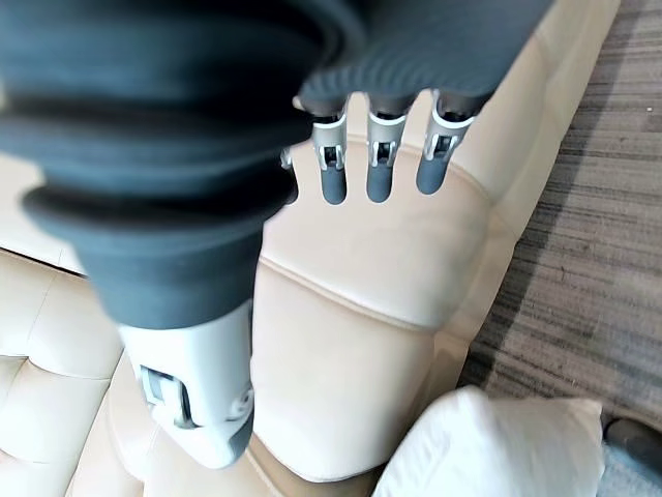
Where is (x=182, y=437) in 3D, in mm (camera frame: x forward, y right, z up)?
(85, -35, -45)

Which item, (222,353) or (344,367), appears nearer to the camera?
(222,353)

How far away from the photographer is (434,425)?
11.73 inches

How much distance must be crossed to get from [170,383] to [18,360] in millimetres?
851

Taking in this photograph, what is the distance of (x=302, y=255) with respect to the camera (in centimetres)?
40.7

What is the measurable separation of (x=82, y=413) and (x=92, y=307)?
0.795 feet

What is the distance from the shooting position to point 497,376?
1.890 ft

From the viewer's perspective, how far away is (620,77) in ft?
1.845

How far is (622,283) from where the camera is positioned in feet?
1.655

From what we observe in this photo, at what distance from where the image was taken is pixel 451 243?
35.3cm

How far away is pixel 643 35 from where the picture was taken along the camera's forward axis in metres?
0.550

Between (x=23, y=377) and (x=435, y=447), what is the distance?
816 millimetres

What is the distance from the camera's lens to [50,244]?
0.664 meters

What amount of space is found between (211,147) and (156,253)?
20mm

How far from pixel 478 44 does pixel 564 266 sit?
24.83 inches

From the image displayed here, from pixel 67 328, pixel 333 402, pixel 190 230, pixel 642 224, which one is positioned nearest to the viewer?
pixel 190 230

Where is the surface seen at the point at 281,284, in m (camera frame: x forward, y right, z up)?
(0.419, -0.044, -0.027)

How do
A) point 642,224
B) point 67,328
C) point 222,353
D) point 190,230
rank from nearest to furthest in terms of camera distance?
point 190,230, point 222,353, point 642,224, point 67,328

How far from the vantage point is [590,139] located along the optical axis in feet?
1.880

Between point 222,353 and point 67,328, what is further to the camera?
point 67,328

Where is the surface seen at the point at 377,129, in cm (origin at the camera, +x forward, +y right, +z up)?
(13.2, 2.5, 5.4)

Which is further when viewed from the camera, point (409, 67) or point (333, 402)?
point (333, 402)

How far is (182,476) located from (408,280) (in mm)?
415
